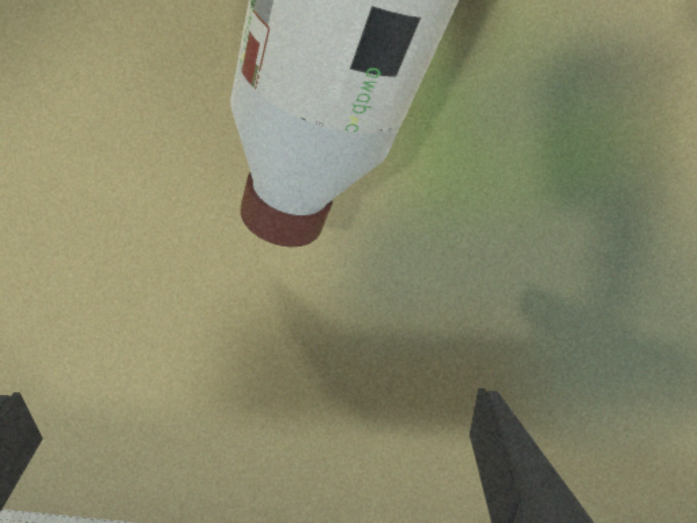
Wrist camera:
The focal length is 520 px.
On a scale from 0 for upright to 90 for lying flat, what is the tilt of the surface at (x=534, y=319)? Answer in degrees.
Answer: roughly 90°
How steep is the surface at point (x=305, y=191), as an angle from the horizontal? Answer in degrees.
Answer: roughly 28°
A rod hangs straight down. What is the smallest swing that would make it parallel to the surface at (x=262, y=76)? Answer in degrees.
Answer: roughly 52°
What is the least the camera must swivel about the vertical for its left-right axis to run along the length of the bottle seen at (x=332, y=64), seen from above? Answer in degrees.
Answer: roughly 71°
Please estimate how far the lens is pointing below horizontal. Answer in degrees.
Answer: roughly 47°
